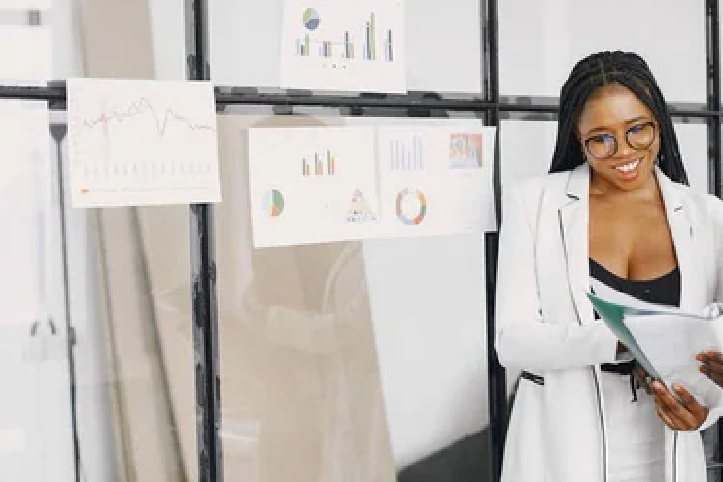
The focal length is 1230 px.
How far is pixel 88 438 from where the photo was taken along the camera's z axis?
7.78ft

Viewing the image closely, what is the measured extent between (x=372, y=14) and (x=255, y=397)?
2.82 ft

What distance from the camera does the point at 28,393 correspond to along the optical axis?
7.59ft

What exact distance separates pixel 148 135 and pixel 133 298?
32cm

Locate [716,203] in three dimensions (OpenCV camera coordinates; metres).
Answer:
(0.77, -0.08, 2.64)

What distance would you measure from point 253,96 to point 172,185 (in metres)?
0.26

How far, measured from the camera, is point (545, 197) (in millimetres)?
2552

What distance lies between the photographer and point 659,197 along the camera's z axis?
8.51 feet

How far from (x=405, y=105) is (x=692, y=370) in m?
0.89

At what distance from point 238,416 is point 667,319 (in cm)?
92

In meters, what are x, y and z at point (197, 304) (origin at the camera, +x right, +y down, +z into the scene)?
(-0.33, 0.13, 2.48)

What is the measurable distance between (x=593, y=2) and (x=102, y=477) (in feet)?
5.32

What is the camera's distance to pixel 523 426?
8.36 ft

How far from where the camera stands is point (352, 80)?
2.66 meters

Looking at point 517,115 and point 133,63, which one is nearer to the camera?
point 133,63

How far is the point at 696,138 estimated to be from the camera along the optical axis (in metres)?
3.19

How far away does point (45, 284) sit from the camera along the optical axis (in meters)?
2.33

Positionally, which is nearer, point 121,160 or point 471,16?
point 121,160

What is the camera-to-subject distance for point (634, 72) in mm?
2501

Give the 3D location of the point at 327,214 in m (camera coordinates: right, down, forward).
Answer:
(-0.07, -0.06, 2.62)
